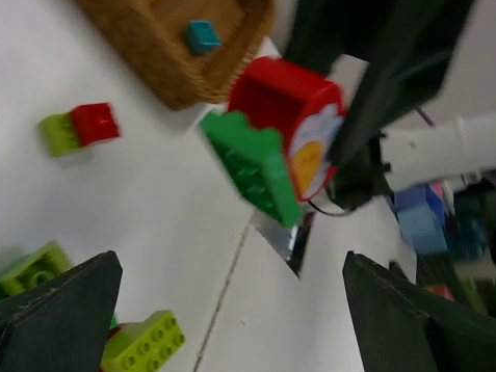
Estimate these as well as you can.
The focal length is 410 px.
An arrow drawn on the photo from the lime brick at pixel (58, 131) to the green lego at pixel (250, 154) points which way horizontally, left or right?
=> right
Sweeping the green lego at pixel (250, 154) away from the lime brick at pixel (58, 131) means moving it which way in the image, right or left?
=> right
Suppose the wicker tray at pixel (141, 4) gets nudged to the right in the picture; would it end up more centred?
=> yes
If the camera's far clipping plane were pulled steadily inward, which of the lime brick at pixel (58, 131) or the green lego at pixel (250, 154) would get clipped first?
=> the lime brick
Moving straight at a fixed speed, which of the green lego at pixel (250, 154) or the lime brick at pixel (58, 131) would take the camera fewer seconds to touch?
=> the green lego
Once the photo is flipped top to bottom, which side of the frame holds the wicker tray at pixel (141, 4), left or right?
=> left
